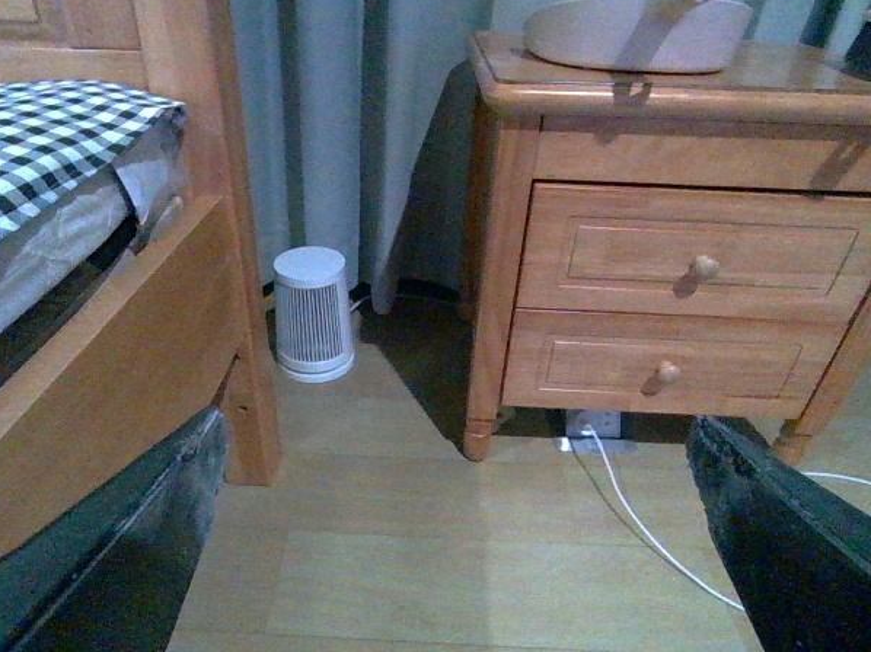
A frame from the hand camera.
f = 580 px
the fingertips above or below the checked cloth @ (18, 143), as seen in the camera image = below
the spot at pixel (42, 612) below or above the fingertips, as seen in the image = below
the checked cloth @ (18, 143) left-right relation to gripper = left
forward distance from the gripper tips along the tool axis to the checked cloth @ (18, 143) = 11.0 in
